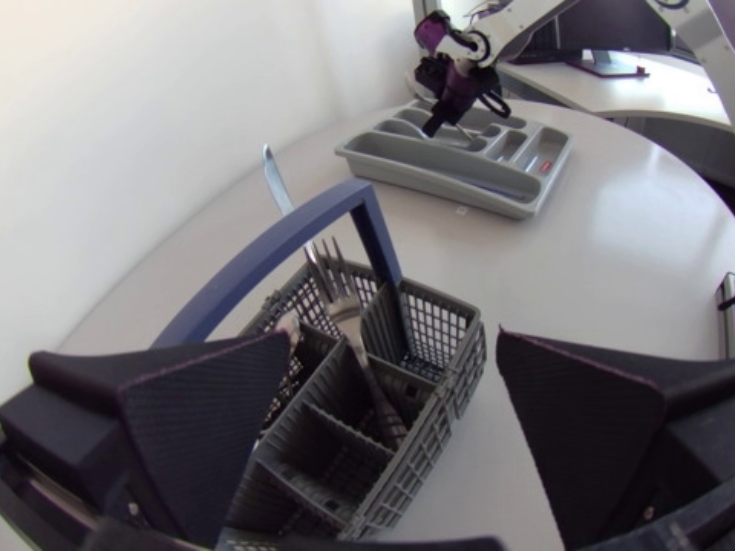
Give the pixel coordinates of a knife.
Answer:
[273,175]

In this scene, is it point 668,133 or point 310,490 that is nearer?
point 310,490

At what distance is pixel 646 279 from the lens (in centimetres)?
32.4

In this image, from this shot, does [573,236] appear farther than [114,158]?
No

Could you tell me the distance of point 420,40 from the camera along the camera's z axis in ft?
1.31

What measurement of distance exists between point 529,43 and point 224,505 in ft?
4.58

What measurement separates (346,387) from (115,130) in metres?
0.59

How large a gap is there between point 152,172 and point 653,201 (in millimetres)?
890

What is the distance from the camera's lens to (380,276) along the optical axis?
0.817 ft

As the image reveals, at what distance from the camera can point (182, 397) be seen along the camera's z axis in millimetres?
57

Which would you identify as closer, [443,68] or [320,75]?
[443,68]

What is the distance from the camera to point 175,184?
0.60 metres

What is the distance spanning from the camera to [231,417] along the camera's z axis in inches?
2.89

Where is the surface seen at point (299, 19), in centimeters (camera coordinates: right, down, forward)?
(-17.9, -61.7, 66.6)

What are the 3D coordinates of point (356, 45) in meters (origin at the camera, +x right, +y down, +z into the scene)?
(-0.044, -0.660, 0.842)

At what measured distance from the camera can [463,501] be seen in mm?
233

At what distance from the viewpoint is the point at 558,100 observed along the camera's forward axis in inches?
31.35

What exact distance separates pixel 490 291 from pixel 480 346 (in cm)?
15.2
